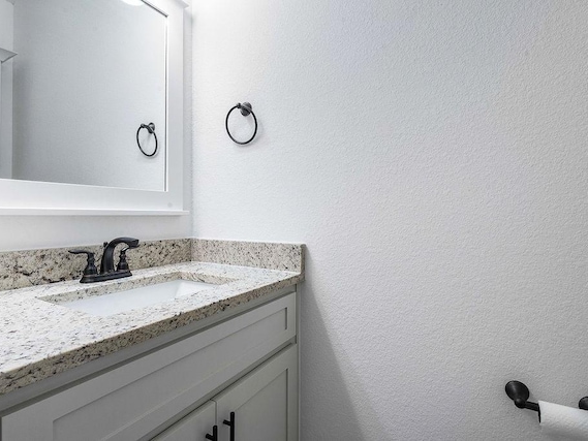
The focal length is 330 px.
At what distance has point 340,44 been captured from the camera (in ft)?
3.75

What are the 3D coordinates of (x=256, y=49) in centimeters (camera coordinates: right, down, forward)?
(-15, -68, 131)

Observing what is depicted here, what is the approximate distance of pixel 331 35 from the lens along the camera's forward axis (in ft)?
3.81

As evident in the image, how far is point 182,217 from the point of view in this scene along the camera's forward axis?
1459mm

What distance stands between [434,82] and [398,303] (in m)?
0.69

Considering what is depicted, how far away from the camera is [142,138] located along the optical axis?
1321mm

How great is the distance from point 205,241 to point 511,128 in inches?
45.7

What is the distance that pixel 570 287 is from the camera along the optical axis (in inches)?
33.1

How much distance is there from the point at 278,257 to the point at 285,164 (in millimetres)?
348

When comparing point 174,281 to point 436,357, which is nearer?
point 436,357

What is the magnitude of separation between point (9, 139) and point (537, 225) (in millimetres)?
1494

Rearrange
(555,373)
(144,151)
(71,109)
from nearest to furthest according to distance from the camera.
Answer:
(555,373) < (71,109) < (144,151)

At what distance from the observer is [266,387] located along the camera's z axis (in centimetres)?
101

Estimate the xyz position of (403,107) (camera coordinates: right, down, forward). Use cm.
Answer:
(35, -36, 104)

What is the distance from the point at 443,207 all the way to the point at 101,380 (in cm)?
94

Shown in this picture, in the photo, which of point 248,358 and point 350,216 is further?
point 350,216

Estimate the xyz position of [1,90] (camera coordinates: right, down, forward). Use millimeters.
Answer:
(-829, -369, 954)

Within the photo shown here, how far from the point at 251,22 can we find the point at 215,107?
0.36 meters

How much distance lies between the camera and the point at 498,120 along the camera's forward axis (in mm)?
914

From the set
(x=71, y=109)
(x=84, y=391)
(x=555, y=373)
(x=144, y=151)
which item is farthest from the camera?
(x=144, y=151)

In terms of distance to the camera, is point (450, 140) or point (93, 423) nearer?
point (93, 423)

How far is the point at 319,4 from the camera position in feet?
3.89

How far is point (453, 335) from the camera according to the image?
0.98m
